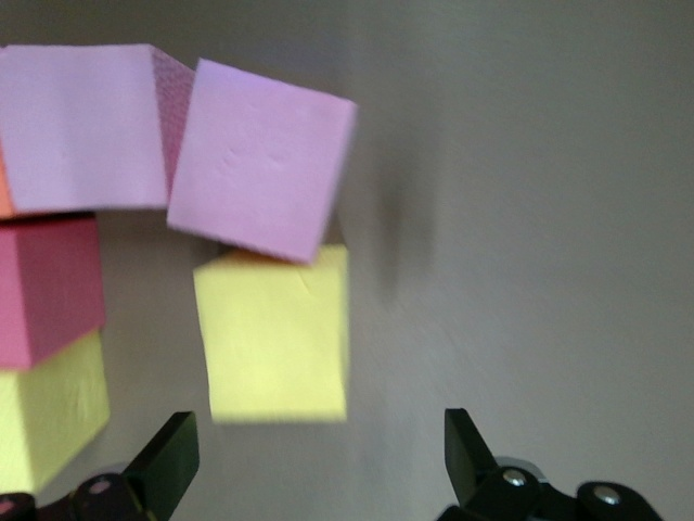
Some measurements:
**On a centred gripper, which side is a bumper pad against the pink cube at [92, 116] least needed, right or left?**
right

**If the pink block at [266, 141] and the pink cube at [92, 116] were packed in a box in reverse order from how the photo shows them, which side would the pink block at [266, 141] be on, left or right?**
left

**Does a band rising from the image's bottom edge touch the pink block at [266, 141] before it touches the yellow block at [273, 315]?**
no

